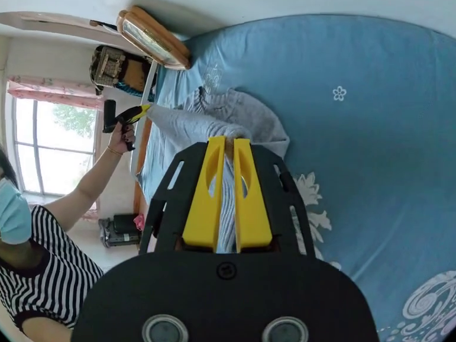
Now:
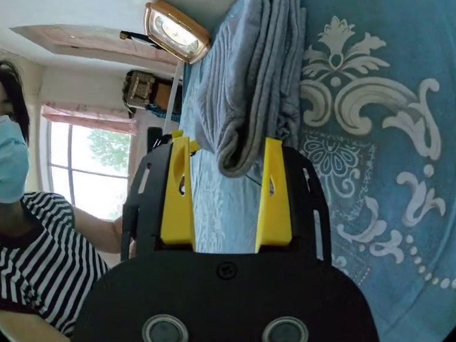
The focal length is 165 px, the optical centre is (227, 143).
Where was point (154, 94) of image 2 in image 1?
[123, 73]
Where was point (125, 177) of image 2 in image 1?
[90, 153]
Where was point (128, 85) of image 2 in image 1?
[96, 61]
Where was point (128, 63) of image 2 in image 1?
[97, 40]
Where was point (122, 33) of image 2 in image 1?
[92, 21]
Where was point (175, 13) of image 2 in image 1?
[154, 29]
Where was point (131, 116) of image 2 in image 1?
[98, 93]
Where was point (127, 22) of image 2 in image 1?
[99, 16]
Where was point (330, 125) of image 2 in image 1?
hidden
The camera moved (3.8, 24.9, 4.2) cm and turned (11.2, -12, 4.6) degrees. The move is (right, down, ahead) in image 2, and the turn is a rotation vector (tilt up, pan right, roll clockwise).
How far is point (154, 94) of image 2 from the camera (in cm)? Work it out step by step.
In image 1: (123, 73)
Lens distortion: too large to triangulate
Depth by eye ~ 216.7 cm
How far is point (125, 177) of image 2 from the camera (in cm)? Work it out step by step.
In image 1: (90, 153)
Lens distortion: too large to triangulate
Depth by eye ~ 305.1 cm
